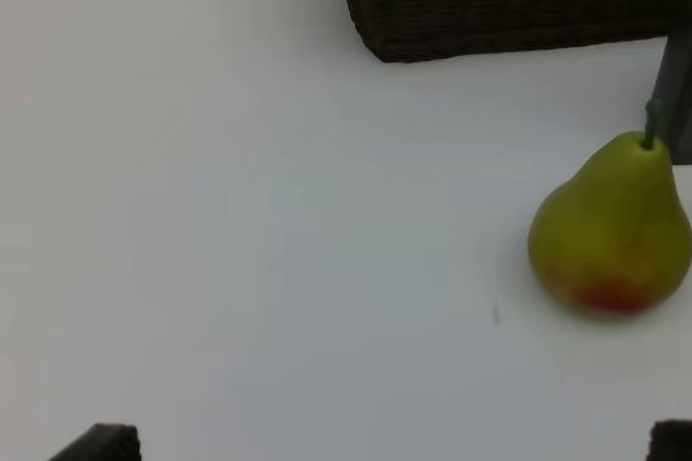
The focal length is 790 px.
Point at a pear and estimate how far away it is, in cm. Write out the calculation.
Pixel: (609, 241)
Endpoints: (579, 171), (681, 281)
Apparent size = √((681 - 579)² + (281 - 171)²) = 150 px
Actual size ≈ 6.4 cm
Depth = focal length × actual size / apparent size = 790 × 6.4 / 150 = 33.7 cm
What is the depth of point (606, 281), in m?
0.337
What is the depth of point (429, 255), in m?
0.393
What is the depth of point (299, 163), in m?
0.435
